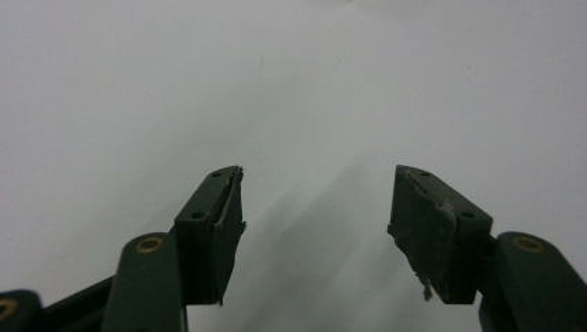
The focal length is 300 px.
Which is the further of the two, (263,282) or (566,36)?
(566,36)

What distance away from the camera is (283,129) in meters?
0.15

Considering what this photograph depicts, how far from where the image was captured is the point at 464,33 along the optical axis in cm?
16.8

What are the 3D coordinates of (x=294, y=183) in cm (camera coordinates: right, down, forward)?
(0.0, 0.8, 13.5)

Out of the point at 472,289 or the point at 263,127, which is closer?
the point at 472,289

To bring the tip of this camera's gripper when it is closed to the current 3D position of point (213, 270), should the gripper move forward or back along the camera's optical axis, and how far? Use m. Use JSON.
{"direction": "back", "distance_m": 0.044}

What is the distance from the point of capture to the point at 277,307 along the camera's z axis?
0.381 ft

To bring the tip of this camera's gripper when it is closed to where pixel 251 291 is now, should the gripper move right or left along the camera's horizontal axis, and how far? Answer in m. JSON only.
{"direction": "left", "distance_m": 0.026}

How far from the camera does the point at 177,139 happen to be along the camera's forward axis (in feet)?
0.47

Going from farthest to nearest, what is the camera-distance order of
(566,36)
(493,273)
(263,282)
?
(566,36) → (263,282) → (493,273)

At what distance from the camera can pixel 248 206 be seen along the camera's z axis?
131mm

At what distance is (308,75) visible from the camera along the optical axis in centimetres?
15.8

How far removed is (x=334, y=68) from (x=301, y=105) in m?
0.03

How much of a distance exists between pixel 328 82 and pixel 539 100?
0.11 metres

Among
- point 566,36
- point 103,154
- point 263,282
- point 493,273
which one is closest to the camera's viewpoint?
point 493,273

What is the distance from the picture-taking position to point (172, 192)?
13.5 centimetres

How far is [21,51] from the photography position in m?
0.17

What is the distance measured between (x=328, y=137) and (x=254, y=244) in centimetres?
6.0

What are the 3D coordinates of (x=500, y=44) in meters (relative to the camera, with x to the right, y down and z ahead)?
(0.114, -0.067, 0.164)

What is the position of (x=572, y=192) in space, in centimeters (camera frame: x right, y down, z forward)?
(12.4, 1.2, 13.2)

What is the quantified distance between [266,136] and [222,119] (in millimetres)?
24

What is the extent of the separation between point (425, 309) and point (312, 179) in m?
0.07

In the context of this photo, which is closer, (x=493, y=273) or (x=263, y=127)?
(x=493, y=273)

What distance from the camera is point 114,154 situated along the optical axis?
0.14 meters

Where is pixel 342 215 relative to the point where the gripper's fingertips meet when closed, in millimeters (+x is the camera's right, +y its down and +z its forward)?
(11, 13, 15)

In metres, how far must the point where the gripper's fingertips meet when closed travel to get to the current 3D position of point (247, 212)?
0.04
